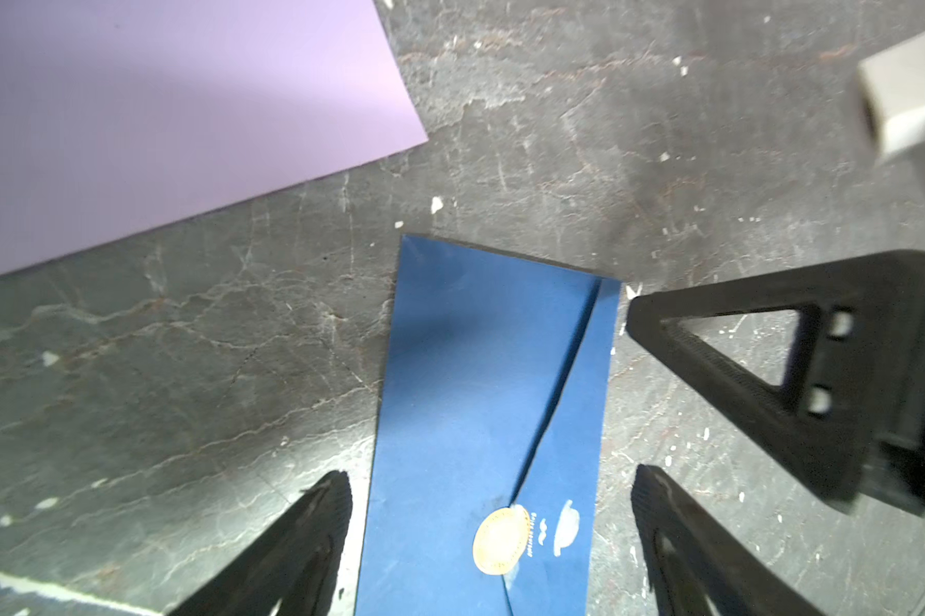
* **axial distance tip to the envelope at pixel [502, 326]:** 6.3 cm
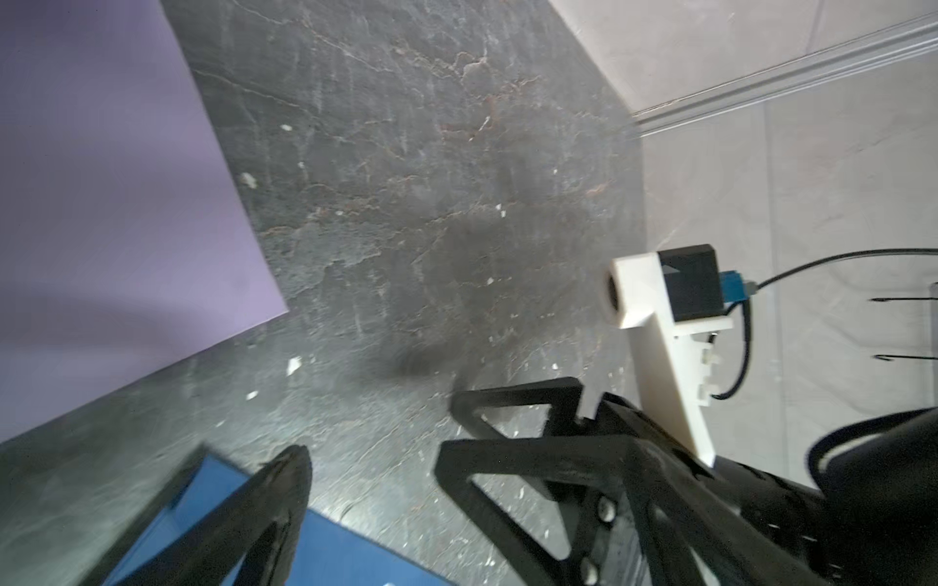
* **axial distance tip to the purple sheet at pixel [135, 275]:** 2.6 cm
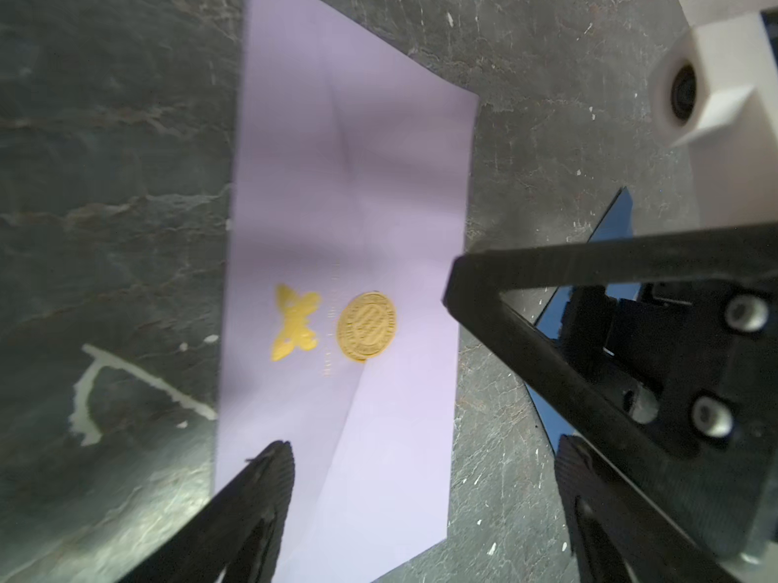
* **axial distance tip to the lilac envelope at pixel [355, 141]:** 8.1 cm
